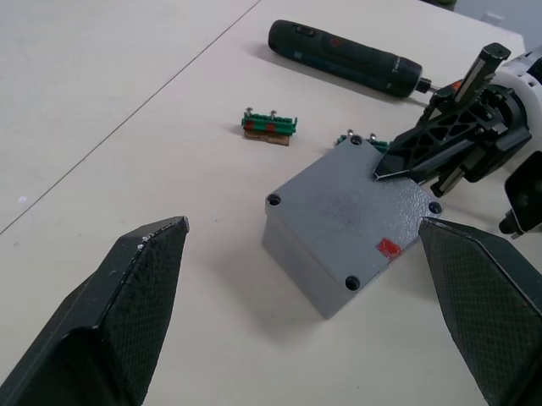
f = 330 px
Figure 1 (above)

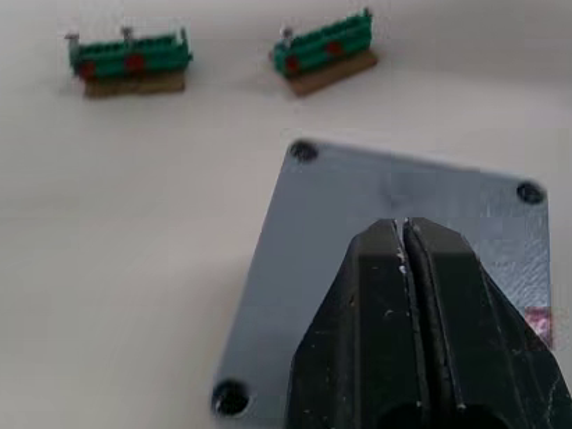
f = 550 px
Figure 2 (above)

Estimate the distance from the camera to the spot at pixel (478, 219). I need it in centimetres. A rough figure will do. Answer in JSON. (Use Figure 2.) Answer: {"value_cm": 14}
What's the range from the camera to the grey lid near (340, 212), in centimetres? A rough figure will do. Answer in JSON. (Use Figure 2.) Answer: {"value_cm": 14}
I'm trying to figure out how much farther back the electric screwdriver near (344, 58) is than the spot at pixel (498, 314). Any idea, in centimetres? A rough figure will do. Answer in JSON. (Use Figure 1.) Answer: {"value_cm": 29}
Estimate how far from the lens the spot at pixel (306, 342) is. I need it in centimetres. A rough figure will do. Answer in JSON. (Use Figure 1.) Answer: {"value_cm": 20}
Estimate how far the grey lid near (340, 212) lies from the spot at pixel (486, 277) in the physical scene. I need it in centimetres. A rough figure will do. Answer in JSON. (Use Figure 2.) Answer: {"value_cm": 7}
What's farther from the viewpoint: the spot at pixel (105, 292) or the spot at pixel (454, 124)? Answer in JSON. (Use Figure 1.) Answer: {"value": "spot at pixel (454, 124)"}
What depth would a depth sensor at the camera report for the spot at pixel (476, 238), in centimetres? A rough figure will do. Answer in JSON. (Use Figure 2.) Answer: {"value_cm": 13}
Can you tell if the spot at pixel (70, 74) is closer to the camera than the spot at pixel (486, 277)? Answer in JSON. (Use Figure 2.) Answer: {"value": false}
